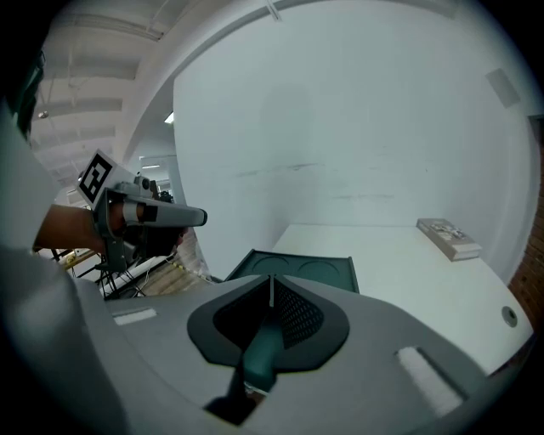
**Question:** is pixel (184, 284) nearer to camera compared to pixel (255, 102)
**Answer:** no

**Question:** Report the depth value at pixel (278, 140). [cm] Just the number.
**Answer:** 54.9

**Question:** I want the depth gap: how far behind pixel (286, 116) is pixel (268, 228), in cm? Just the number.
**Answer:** 23.2

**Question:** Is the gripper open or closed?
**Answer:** The gripper looks closed, with its two dark fingers meeting at their tips.

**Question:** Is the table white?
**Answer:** Yes, the tabletop is white.

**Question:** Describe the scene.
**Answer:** A wide, fisheye view shows a gripper in front of a white table against a pale wall. A dark green tray and a book-like or box-like item rest on the table. At the left, a hand holds another device with a black-and-white marker on it.

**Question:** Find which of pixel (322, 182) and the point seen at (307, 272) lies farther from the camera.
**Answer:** pixel (322, 182)

